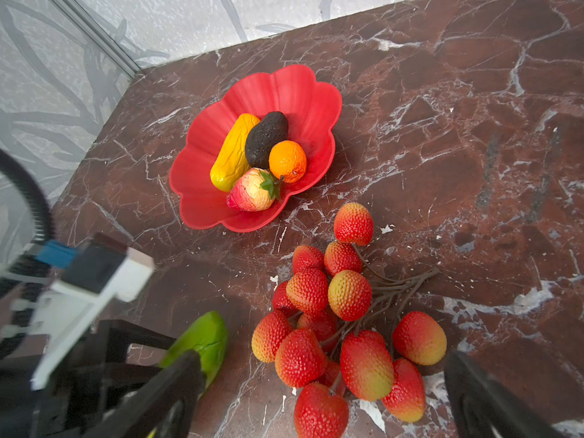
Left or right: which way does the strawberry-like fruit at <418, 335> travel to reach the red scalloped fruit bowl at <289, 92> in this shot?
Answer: left
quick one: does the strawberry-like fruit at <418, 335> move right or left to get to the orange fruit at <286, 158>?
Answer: left
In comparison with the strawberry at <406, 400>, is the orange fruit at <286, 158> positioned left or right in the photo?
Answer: left
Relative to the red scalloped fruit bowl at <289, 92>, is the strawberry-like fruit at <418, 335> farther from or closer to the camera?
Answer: closer
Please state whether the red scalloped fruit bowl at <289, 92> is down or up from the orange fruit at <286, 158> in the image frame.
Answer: up
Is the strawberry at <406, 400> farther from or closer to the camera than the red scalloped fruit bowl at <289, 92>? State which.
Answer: closer
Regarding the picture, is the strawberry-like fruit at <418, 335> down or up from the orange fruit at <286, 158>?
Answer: down
